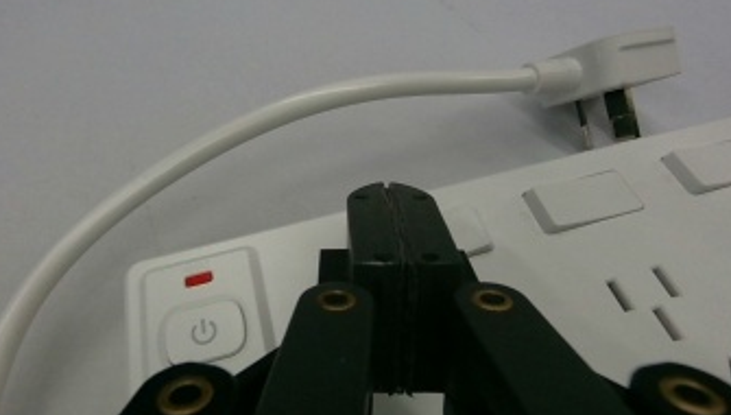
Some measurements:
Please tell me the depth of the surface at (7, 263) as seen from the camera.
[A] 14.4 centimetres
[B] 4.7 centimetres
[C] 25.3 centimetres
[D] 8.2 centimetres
A
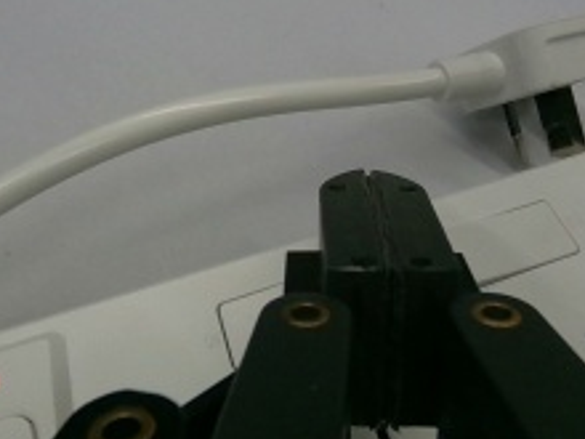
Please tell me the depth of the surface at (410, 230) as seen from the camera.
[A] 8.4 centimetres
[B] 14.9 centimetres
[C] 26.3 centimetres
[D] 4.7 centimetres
A
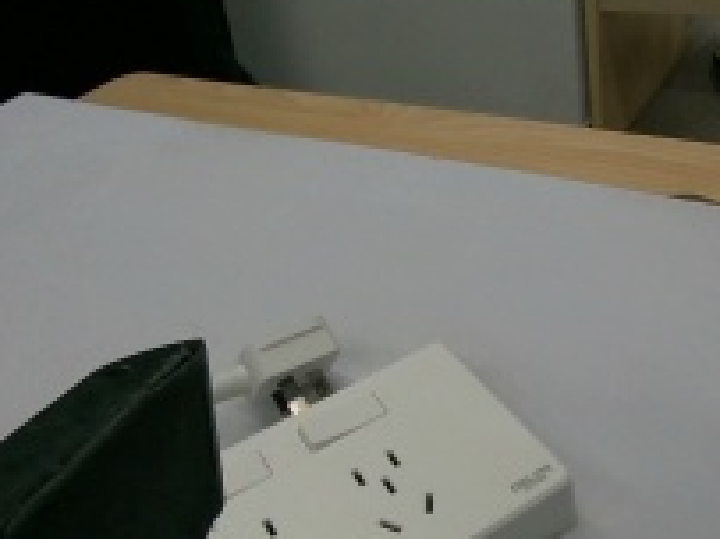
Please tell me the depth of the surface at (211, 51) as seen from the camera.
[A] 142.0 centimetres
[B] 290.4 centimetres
A
